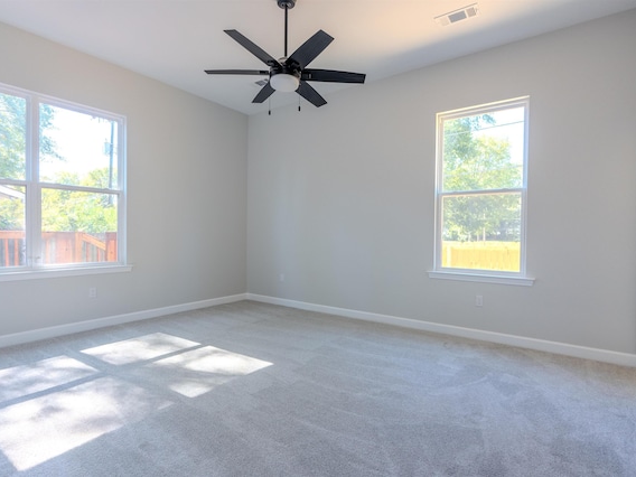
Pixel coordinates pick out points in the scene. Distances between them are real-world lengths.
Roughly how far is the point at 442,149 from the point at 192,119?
349 cm

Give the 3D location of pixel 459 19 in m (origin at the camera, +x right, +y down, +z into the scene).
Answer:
(1.28, -1.99, 3.23)

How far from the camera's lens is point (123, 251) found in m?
4.29

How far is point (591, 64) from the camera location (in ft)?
10.9

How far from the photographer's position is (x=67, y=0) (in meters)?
2.91

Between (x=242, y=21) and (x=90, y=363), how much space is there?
3364 mm

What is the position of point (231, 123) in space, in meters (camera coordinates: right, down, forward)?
(-1.43, -1.87, 5.63)

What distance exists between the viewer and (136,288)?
174 inches

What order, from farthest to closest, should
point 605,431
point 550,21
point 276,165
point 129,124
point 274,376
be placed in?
point 276,165, point 129,124, point 550,21, point 274,376, point 605,431

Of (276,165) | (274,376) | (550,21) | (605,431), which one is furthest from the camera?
(276,165)

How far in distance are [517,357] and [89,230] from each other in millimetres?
4795

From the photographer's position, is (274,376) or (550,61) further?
(550,61)

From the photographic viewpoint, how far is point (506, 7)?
10.1 ft

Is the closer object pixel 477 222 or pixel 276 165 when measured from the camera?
pixel 477 222

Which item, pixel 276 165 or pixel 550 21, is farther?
pixel 276 165

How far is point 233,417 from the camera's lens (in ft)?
7.09

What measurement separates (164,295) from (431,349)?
3.50 metres

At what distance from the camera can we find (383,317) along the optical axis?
4.51 metres

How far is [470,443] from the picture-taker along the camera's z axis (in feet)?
6.44

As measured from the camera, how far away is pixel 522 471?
5.72 ft

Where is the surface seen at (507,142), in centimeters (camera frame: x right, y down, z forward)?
(201, -102, 379)

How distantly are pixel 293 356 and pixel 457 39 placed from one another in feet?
11.6

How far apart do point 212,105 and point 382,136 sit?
268 centimetres
